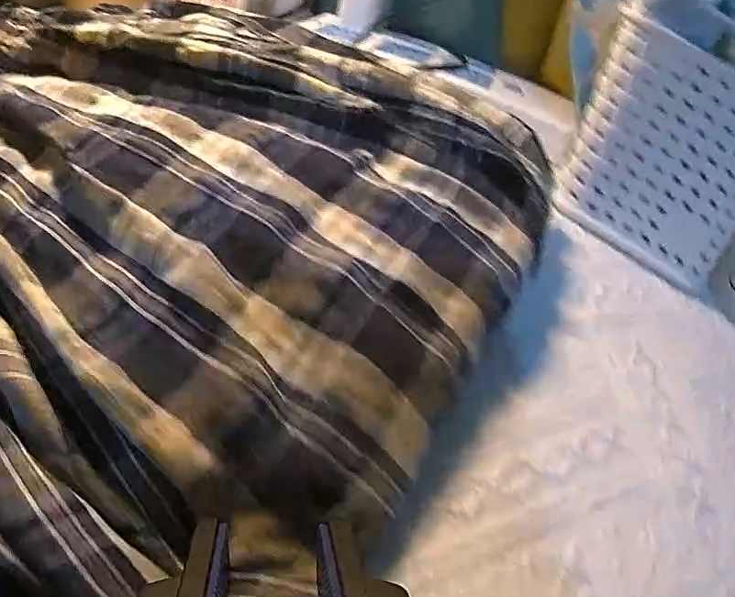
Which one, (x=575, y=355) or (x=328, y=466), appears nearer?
(x=328, y=466)

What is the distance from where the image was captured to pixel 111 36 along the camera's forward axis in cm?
20.1

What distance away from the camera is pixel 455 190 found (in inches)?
7.61

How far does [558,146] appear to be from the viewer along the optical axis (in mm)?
317

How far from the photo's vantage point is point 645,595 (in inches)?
5.47

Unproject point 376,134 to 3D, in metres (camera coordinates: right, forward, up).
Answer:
(0.005, 0.201, 0.060)

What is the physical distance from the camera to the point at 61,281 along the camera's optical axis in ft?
0.422

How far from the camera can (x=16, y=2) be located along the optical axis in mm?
322

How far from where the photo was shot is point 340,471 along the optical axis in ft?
0.405

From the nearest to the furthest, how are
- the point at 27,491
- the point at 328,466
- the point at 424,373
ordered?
1. the point at 27,491
2. the point at 328,466
3. the point at 424,373

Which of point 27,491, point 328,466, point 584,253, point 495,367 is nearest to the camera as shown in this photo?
point 27,491

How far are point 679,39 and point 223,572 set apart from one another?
0.256 metres

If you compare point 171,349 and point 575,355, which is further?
point 575,355

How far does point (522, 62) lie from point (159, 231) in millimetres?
311

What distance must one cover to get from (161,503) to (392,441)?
0.184 feet

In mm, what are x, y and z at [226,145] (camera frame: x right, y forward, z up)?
(-44, 177, 51)

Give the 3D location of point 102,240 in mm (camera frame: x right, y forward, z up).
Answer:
(-70, 140, 17)

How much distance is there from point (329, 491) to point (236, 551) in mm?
25

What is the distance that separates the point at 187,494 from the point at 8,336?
0.060m

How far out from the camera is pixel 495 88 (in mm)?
333

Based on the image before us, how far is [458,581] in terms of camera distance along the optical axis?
0.133 meters

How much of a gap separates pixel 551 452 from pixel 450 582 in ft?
0.190

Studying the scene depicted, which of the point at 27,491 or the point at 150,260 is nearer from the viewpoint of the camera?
the point at 27,491
